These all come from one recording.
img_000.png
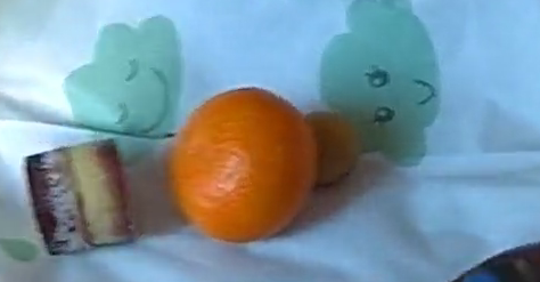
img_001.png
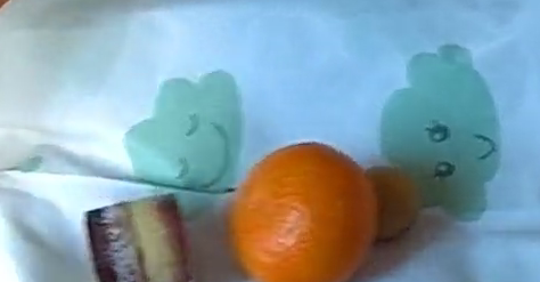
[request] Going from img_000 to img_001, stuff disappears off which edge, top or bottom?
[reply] bottom
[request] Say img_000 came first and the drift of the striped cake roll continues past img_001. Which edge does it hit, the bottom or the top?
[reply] the bottom
